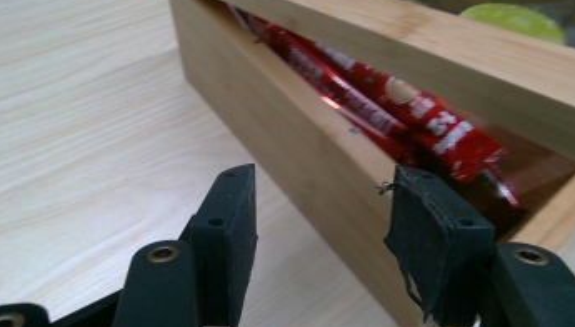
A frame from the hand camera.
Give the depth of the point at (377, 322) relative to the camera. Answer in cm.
The camera is 17.3 centimeters from the point at (377, 322).
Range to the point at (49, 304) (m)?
The depth is 0.170 meters.
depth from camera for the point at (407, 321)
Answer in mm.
Approximately 163 millimeters.
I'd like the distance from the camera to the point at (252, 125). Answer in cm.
Estimated at 20.6 centimeters.
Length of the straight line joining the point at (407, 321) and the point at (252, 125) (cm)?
My estimate is 12.8 centimeters.
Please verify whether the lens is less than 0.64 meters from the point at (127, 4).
yes
